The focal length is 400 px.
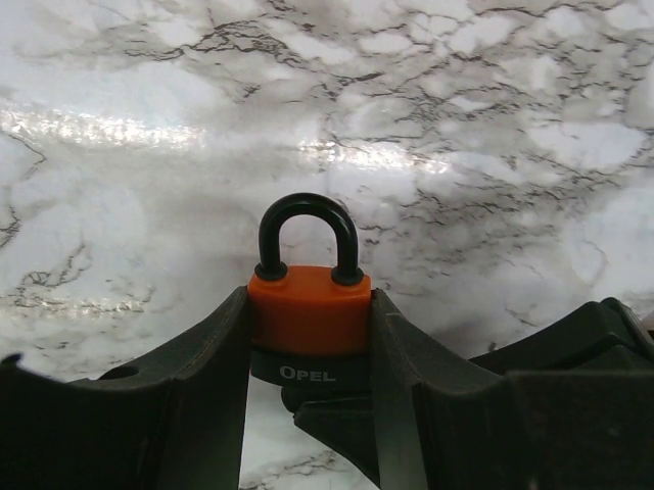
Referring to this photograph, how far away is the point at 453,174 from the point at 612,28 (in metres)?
0.114

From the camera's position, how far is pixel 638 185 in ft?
0.735

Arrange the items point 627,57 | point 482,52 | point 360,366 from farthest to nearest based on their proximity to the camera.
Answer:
point 627,57
point 482,52
point 360,366

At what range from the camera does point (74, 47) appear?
0.147 meters

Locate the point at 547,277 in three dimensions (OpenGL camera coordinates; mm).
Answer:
(120, -15, -219)

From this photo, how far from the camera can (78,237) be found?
0.158 m

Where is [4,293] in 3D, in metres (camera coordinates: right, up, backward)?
(-0.127, -0.017, -0.155)

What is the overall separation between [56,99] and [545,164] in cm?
22.2

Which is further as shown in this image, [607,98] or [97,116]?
[607,98]

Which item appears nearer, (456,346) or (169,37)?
(169,37)

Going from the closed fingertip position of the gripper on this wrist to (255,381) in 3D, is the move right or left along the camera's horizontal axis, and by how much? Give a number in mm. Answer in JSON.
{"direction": "left", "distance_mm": 28}

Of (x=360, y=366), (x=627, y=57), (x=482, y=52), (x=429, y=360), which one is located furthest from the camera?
(x=627, y=57)

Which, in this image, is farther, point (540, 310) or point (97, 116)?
point (540, 310)

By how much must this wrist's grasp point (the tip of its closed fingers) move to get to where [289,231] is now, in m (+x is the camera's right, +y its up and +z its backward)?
(-0.011, 0.027, -0.030)

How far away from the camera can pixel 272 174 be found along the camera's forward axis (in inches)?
6.80

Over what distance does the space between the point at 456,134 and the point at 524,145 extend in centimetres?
4.0

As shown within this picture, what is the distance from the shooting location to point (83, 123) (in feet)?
0.497

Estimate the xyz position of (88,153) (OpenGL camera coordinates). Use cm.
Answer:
(-9.4, 3.7, -15.4)

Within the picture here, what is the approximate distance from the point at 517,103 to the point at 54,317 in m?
0.231

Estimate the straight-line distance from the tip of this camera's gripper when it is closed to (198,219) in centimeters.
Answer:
6.1

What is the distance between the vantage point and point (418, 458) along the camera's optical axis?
0.221ft

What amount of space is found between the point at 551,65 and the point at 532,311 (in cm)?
12.8

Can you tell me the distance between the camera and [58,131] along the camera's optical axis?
15.0 centimetres

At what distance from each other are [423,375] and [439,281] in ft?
0.440

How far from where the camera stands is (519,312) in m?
0.219

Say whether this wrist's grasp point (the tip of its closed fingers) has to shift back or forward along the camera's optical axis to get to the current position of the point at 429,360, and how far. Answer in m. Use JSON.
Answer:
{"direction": "back", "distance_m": 0.066}

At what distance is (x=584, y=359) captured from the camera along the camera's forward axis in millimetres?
131
